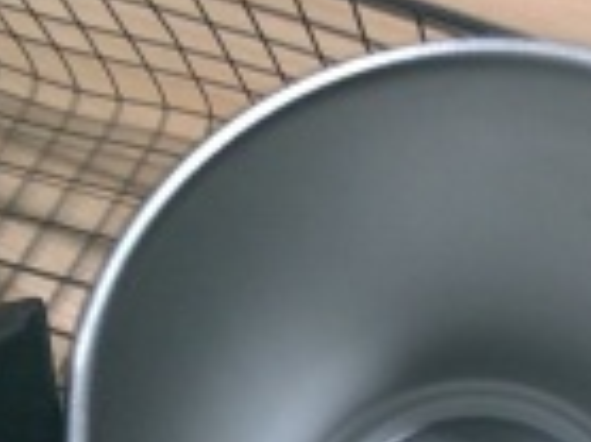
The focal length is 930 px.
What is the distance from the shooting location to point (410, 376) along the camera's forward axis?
12.3 centimetres

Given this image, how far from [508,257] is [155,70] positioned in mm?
167

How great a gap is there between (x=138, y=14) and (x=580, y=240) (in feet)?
0.648

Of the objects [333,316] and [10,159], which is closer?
[333,316]

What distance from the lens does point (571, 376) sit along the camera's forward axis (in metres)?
0.118

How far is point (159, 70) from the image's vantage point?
0.263 meters

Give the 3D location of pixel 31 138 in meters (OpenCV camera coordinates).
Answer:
(-0.068, -0.022, 0.259)

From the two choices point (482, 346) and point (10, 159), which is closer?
point (482, 346)

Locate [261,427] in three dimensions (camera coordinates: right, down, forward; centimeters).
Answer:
(-0.4, 2.4, 10.9)

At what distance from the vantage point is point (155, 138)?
0.824 ft

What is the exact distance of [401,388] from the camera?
0.407 ft

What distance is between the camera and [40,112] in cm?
26.4

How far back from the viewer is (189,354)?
0.329ft

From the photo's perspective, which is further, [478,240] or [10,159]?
[10,159]

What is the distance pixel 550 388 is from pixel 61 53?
0.640 feet

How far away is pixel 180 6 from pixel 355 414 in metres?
0.183

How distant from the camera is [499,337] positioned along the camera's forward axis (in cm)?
12.0

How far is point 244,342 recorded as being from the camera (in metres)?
0.105

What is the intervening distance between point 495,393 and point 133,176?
0.467ft

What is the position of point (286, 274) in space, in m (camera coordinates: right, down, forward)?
(-0.001, 0.006, 0.106)

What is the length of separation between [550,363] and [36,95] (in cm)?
18.9
